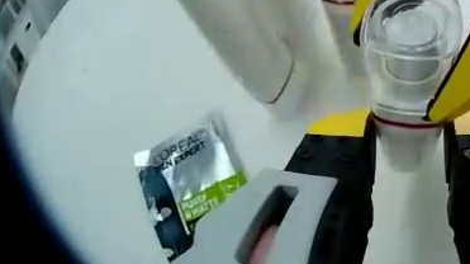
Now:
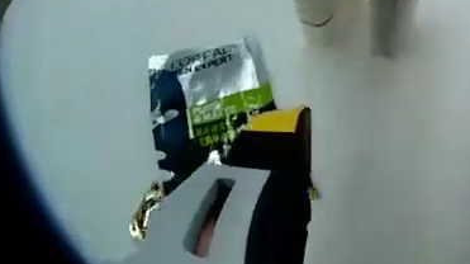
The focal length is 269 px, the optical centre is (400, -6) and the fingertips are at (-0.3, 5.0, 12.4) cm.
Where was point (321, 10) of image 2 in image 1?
[269, 84]
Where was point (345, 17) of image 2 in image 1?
[302, 70]
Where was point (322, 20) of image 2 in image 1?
[276, 93]
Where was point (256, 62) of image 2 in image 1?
[227, 147]
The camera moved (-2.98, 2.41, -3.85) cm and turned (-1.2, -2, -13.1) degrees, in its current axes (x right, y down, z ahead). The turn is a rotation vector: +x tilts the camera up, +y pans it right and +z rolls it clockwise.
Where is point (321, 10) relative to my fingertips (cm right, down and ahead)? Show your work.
Match in image 1: (269, 84)
Lens distortion: too large to triangulate
Depth ≈ 18.8 cm
Right of the camera ≈ -5.7 cm
Down from the camera ≈ 1.2 cm
Offset = (right, down, depth) - fingertips = (-5.7, 1.2, 18.8) - (-0.3, 5.0, 12.4) = (-5.4, -3.8, 6.4) cm
If I closed now, would that point be between the fingertips? no
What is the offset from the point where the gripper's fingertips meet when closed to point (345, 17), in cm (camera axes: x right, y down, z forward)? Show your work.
Match in image 1: (302, 70)
Lens distortion: too large to triangulate
Depth ≈ 21.3 cm
Right of the camera = (x - centre x) × depth / focal length = (345 - 400) × 21.3 / 269 = -4.4 cm
Down from the camera = (y - centre y) × depth / focal length = (17 - (-6)) × 21.3 / 269 = 1.8 cm
Offset = (right, down, depth) - fingertips = (-4.4, 1.8, 21.3) - (-0.3, 5.0, 12.4) = (-4.1, -3.2, 8.9) cm
If I closed now, would that point be between the fingertips? no
